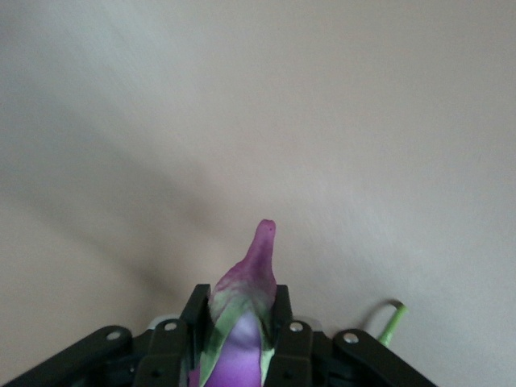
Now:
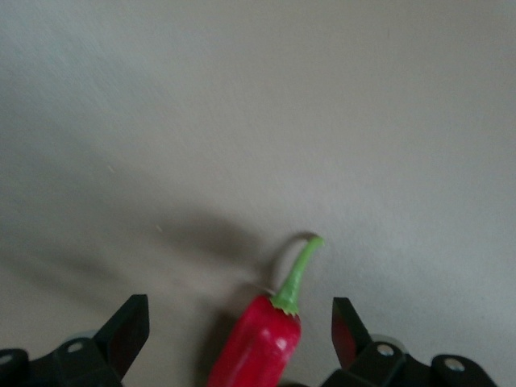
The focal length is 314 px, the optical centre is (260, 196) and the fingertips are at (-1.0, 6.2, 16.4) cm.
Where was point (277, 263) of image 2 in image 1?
[370, 323]
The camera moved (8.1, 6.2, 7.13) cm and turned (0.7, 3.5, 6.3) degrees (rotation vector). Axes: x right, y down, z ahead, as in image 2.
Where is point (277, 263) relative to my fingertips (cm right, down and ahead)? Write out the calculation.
Match in image 1: (370, 323)
Lens distortion: small
Corrected for the turn = (370, 323) rotated by (-0.7, -3.5, -6.3) degrees = (363, 313)
Parallax in x = 363 − 277 = 86 px
Pixels from centre = 363 − 260 = 103 px
Depth = (focal length × move right − pixels from centre × move ahead) ÷ parallax = (314 × 8.1 − 103 × 7.13) ÷ 86 = (2543.4 − 734.39) ÷ 86 = 1809.01 ÷ 86 = 21.0 cm
Right of the camera = (x − centre x) × depth ÷ focal length = (277 − 260) × 21.0 ÷ 314 = 1.1 cm
Down from the camera = (y − centre y) × depth ÷ focal length = (263 − 196) × 21.0 ÷ 314 = 4.5 cm
From the fingertips = (right, down, depth) − fingertips = (1.1, 4.5, 21.0) − (-1.0, 6.2, 16.4) = (2.1, -1.7, 4.6) cm
Between the fingers? no
